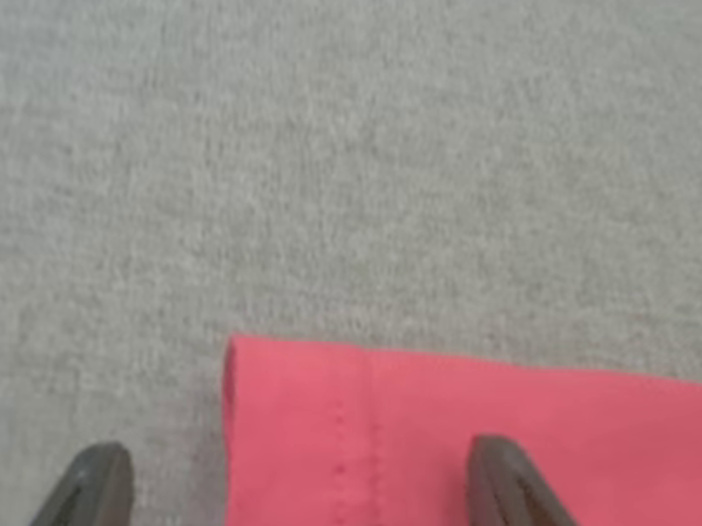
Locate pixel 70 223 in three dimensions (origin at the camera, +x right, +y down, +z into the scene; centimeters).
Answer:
(-4.3, -0.6, 13.0)

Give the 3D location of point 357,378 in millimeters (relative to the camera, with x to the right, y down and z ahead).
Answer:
(1, 17, 122)

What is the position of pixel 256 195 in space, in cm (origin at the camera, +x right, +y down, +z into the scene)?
(-1.6, -1.1, 14.5)

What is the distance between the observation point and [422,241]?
5.88 inches

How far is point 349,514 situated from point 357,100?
0.086 m

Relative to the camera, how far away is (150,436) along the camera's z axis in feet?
0.370

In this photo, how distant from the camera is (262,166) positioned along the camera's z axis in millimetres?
149

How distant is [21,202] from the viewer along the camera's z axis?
0.425ft

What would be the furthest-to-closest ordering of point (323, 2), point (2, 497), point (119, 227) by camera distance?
point (323, 2) → point (119, 227) → point (2, 497)

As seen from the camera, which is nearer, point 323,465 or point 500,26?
point 323,465

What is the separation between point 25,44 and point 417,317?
0.271ft

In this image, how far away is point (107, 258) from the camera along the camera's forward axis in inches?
5.04

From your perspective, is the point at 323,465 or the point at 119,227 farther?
the point at 119,227

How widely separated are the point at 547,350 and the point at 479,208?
31 millimetres

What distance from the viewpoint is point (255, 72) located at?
6.43 inches

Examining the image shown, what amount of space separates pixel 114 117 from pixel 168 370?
0.163ft

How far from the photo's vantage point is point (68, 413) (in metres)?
0.111

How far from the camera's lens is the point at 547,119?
18.1 cm

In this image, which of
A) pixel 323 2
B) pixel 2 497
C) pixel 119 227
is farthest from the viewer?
pixel 323 2

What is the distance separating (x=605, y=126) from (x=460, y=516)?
4.05 inches

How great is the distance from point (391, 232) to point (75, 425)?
0.064 m

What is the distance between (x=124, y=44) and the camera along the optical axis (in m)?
0.158
